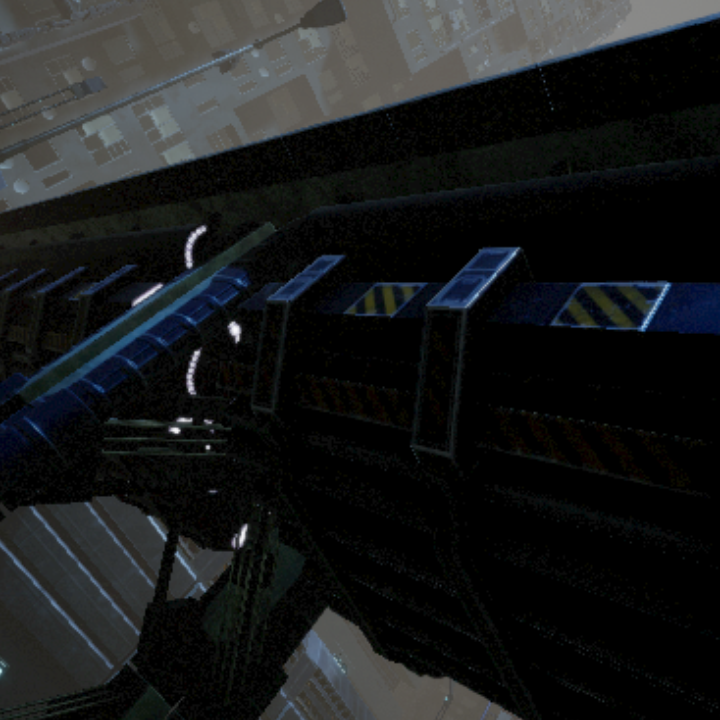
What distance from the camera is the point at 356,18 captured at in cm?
3958

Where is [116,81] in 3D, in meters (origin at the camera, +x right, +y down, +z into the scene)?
(-12.12, -14.01, 30.50)

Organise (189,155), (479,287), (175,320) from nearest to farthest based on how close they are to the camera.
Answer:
1. (479,287)
2. (175,320)
3. (189,155)

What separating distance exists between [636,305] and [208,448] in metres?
4.88

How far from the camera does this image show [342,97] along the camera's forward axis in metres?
40.0

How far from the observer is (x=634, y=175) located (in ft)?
9.22

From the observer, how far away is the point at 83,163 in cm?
3009

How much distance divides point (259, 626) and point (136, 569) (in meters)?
14.9

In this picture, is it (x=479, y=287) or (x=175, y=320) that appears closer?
(x=479, y=287)

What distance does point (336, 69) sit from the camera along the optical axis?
39.2m

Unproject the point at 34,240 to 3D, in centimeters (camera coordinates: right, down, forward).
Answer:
(-534, -206, 1065)

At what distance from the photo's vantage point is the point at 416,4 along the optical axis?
39.4m

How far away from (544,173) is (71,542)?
57.6ft

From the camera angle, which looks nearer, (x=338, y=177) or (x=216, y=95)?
(x=338, y=177)

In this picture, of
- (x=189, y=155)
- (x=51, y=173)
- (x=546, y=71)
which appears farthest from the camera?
(x=189, y=155)

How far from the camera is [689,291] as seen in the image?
2349mm

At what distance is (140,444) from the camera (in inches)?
237

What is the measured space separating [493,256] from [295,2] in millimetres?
40522

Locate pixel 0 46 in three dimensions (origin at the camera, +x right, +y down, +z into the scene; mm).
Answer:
(-14741, -13009, 25281)

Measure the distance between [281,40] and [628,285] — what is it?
39318mm

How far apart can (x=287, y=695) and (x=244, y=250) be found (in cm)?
2173

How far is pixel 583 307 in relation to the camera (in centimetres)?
258
